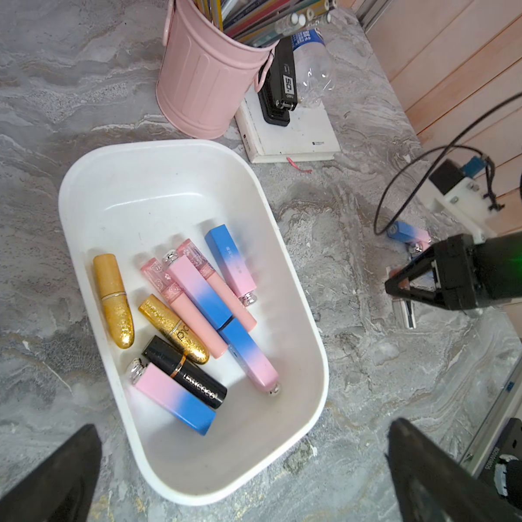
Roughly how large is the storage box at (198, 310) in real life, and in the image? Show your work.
True size ≈ 24.5 cm
Edges: (143, 142), (253, 476)
Size in pixels = √((253 - 143)² + (476 - 142)²) = 352 px
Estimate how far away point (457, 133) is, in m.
0.583
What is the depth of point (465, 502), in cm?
6.4
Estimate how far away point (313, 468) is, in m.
0.294
